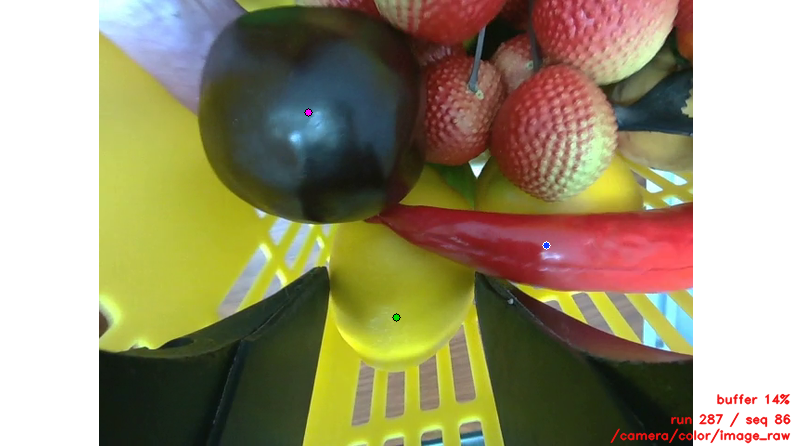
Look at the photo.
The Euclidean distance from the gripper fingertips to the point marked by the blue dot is 2.7 inches.
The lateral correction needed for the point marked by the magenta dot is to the left.
